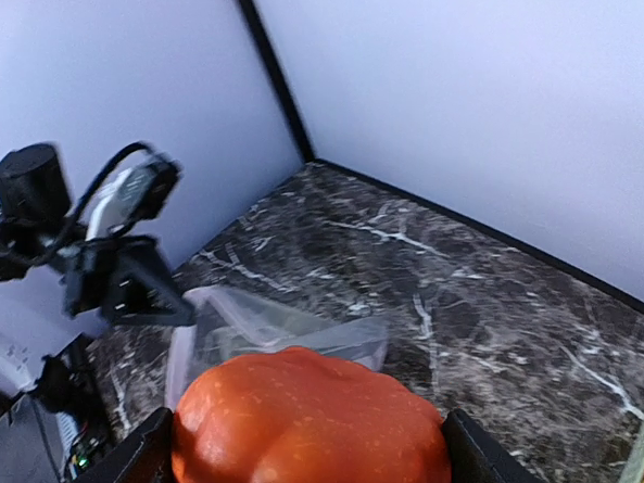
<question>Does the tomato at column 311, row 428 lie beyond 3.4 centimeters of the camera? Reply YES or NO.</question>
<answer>YES</answer>
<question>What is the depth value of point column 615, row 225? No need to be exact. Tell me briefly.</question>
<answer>Depth: 41 centimeters.</answer>
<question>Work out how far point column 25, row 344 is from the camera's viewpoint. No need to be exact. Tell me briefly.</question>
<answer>63 centimeters or so.</answer>
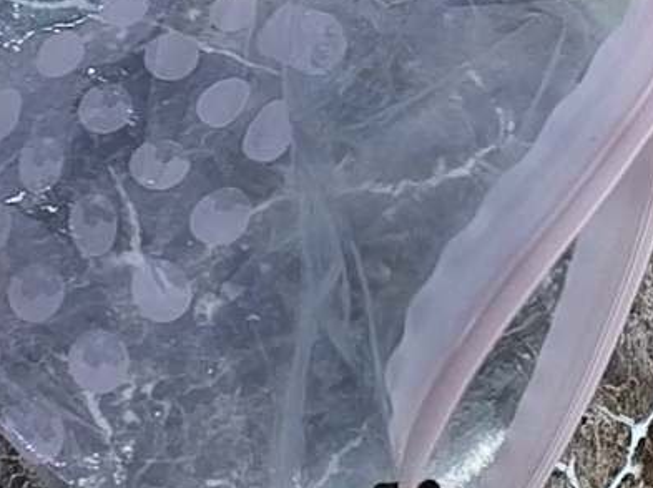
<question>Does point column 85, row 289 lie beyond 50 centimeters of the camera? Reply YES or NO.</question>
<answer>NO</answer>
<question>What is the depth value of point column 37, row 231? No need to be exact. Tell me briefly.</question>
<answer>Depth: 25 centimeters.</answer>
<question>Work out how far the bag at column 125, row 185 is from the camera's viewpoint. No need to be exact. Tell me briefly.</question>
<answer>27 centimeters or so.</answer>
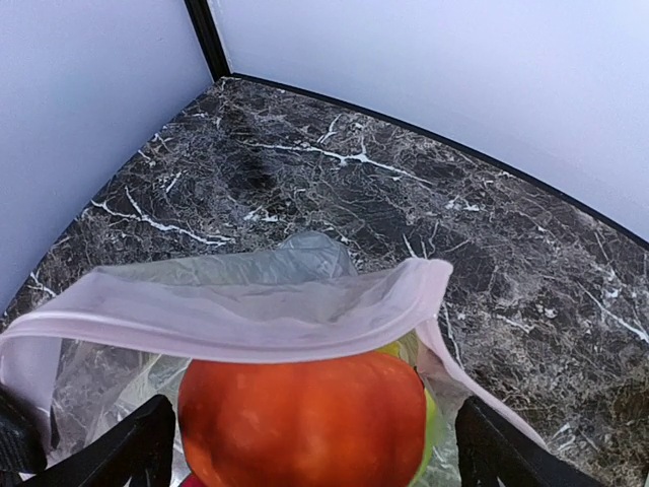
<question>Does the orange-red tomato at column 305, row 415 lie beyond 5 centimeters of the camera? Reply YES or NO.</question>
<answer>YES</answer>
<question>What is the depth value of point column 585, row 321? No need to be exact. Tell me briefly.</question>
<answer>Depth: 31 centimeters.</answer>
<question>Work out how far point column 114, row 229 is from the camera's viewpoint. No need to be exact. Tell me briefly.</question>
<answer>45 centimeters or so.</answer>
